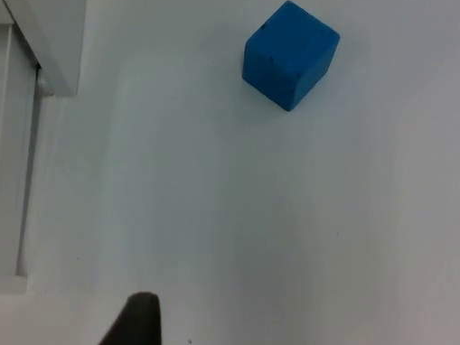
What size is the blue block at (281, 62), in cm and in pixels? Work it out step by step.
Real span ≈ 6.9 cm
Edges: (260, 92), (315, 17)
Span in the image = √((315 - 260)² + (92 - 17)²) = 93 px
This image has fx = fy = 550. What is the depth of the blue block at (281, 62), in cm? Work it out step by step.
Depth = focal length × real span / span in the image = 550 × 6.9 / 93 = 40.8 cm
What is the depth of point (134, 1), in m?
0.49
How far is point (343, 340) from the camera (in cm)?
37.5
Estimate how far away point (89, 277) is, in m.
0.40
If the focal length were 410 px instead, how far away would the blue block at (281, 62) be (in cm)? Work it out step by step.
Depth = focal length × real span / span in the image = 410 × 6.9 / 93 = 30.4 cm
